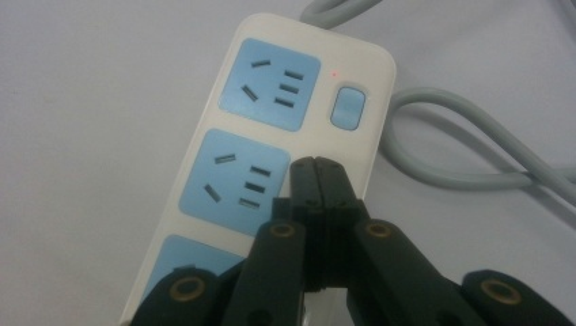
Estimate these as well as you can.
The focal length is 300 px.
1. How wide does the hand have to open to take the blue switch? (Unit: centimetres)
1.2
2. Give me the depth of the blue switch. (Unit: centimetres)
11.9
3. Camera distance of the strip? (Unit: centimetres)
11.6
4. Depth estimate for the red light, please. (Unit: centimetres)
12.2
